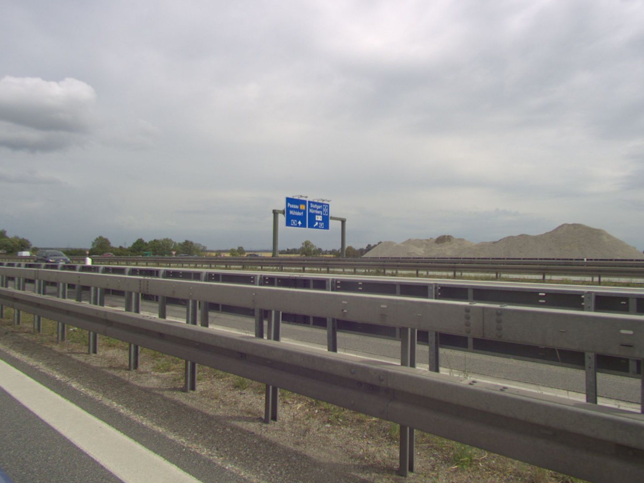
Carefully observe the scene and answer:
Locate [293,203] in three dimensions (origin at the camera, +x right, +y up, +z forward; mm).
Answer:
(-4014, 5052, 58843)

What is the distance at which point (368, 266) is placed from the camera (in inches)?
942

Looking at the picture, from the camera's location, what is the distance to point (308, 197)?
60988mm

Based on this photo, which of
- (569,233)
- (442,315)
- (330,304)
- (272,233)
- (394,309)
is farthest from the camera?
(569,233)

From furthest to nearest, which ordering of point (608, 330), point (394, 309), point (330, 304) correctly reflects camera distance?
point (330, 304) > point (394, 309) > point (608, 330)

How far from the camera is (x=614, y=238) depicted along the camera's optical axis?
7158cm

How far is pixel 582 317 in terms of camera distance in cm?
340

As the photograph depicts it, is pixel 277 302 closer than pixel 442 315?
No

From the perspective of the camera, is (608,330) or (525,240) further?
(525,240)

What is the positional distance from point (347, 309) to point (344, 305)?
703 mm

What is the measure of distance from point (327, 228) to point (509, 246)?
36111 mm

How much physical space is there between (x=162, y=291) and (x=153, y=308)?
16.8ft

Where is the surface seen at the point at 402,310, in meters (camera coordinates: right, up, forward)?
(1.90, -1.59, 10.21)

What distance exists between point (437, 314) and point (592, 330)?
116 inches

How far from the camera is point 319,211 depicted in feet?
207

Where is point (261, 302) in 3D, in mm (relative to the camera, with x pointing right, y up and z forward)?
(-1732, -1694, 12100)

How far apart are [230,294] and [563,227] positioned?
77681 millimetres

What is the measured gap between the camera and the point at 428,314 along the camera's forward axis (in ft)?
31.8

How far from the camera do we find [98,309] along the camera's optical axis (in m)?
10.8

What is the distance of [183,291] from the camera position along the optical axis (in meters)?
15.9

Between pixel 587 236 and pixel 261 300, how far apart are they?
249 feet

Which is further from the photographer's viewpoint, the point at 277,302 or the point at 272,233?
the point at 272,233

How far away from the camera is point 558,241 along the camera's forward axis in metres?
74.2
